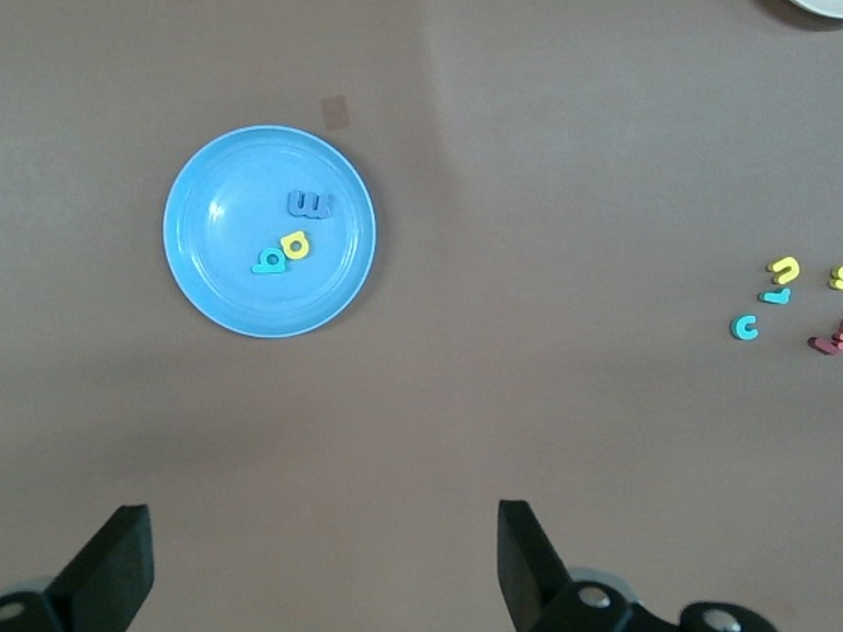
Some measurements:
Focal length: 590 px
<question>Vertically, in the tool's frame, how far is it from the tool tip's line to the blue plate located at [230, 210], in m?</question>
<answer>0.105 up</answer>
<question>How far ahead, along the approach direction, is the blue plate from the gripper fingers, in m? Just the number.</question>
<answer>0.408</answer>
<question>Give the lateral move that would center the gripper on the blue plate. Report lengths in m.</question>
<answer>0.119 left</answer>
